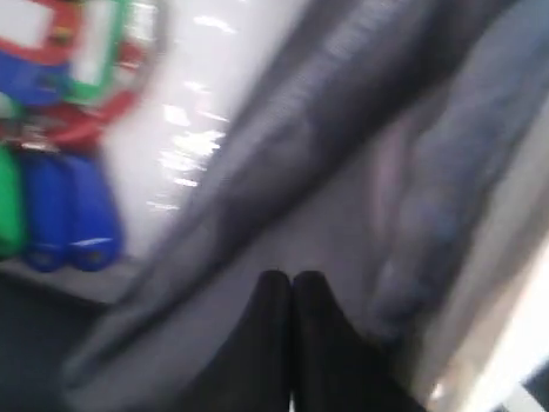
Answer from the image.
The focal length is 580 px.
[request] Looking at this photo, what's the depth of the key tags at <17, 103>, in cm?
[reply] It's 20.1 centimeters away.
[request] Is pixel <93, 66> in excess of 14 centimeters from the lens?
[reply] Yes
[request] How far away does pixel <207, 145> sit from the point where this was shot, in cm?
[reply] Around 21.1 centimeters.
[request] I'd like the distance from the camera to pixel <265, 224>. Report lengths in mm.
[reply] Maybe 205 millimeters.
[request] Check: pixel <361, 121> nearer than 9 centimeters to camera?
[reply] No
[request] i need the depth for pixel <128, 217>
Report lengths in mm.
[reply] About 220 millimeters from the camera.
